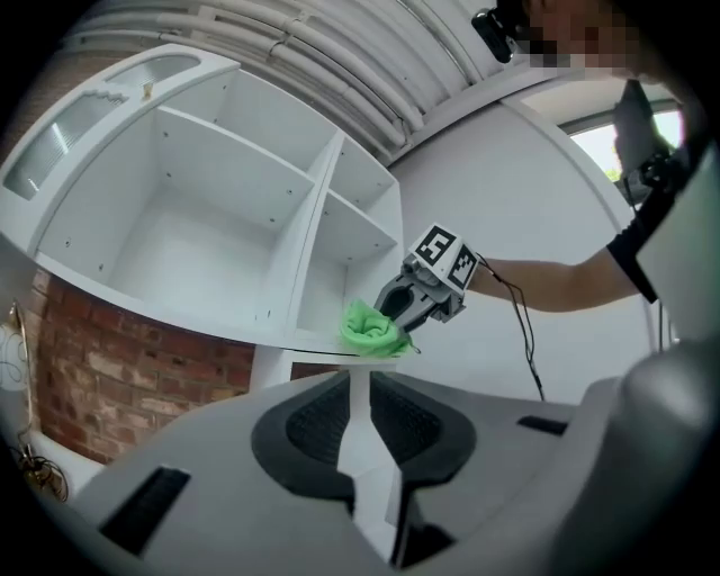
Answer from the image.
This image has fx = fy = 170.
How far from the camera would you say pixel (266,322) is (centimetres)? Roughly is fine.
28 centimetres

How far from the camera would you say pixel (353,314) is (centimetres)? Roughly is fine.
24 centimetres

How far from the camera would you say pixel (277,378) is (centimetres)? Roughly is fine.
22 centimetres

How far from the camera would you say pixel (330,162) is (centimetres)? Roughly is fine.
37 centimetres

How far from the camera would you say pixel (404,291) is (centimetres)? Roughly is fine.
28 centimetres

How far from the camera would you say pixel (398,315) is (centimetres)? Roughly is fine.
25 centimetres

